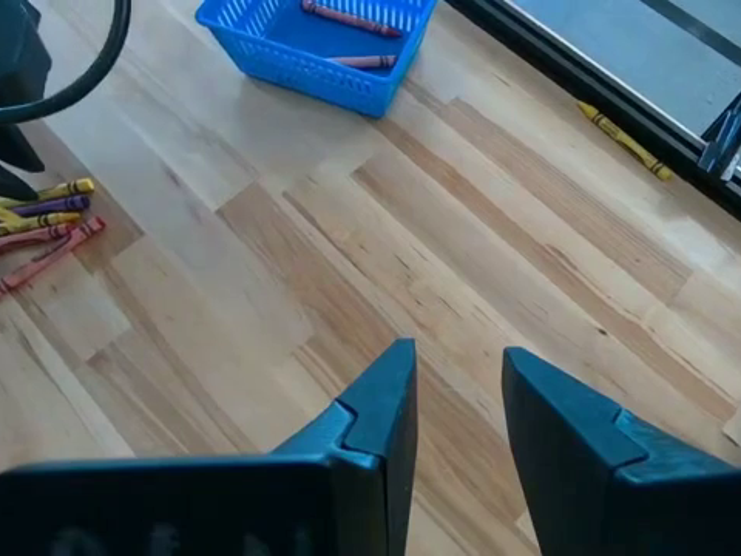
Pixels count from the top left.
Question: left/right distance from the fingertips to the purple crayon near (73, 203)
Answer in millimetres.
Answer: left by 259

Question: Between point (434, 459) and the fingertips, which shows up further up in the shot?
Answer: the fingertips

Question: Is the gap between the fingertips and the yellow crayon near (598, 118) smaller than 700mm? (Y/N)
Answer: Y

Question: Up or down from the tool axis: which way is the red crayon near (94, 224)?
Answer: down

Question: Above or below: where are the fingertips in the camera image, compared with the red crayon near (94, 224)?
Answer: below

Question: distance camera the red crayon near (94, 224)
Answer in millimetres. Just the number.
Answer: 347

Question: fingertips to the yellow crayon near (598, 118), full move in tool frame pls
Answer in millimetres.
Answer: right by 127, then up by 35, then forward by 322

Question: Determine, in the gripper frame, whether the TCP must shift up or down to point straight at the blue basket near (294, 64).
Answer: up

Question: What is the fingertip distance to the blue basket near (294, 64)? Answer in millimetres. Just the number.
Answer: 320

